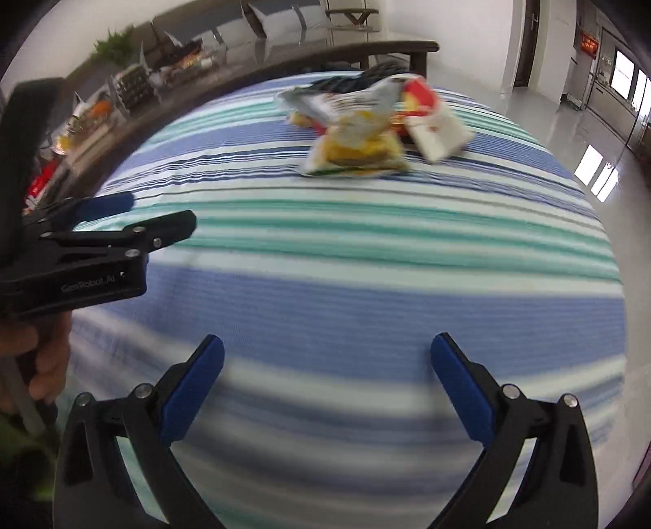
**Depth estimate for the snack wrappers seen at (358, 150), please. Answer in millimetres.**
157 millimetres

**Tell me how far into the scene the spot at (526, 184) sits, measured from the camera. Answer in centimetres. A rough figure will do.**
17 centimetres

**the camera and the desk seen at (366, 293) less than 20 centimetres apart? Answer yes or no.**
Yes

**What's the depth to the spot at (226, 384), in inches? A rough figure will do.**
4 inches

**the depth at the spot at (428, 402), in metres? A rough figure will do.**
0.10 metres

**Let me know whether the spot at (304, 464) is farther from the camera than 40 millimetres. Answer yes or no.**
Yes

